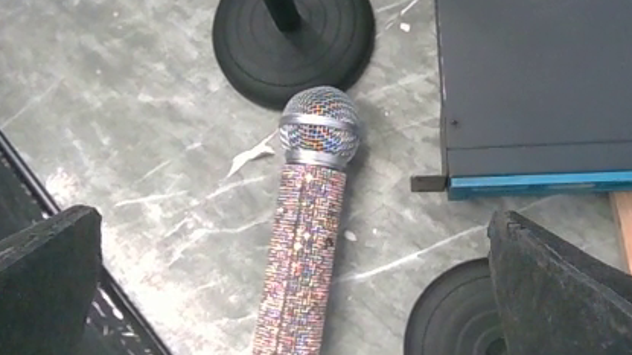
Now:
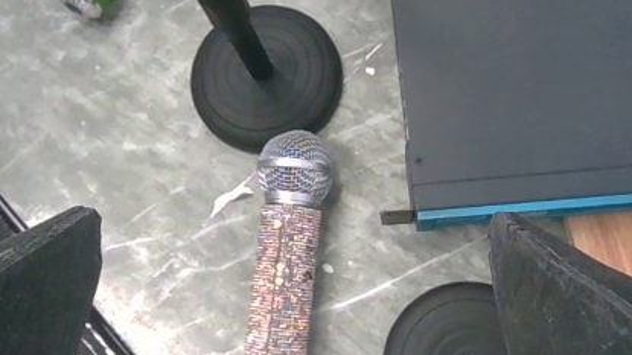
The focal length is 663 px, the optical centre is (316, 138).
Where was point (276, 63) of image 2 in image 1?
[304, 14]
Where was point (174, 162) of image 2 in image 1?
[191, 117]
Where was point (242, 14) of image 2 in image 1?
out of view
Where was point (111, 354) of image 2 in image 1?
[119, 314]
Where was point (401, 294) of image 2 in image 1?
[427, 267]
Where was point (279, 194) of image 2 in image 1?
[302, 153]
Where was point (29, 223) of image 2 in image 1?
[39, 174]
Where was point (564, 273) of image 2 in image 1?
on the gripper
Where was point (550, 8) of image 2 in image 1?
out of view
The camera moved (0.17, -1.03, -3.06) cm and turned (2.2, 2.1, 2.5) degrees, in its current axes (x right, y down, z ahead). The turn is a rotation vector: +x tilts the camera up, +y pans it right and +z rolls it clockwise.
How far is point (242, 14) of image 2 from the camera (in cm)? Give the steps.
In image 1: out of view, so can't triangulate
Estimated depth ≈ 36.9 cm
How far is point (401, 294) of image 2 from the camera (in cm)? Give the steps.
In image 1: (427, 267)
Lens distortion: small
Corrected for the turn = (427, 267) rotated by (-2.2, -2.1, -2.5) degrees = (409, 288)
Parallax in x = 409 - 401 = 8 px, too small to triangulate
Estimated depth ≈ 43.5 cm
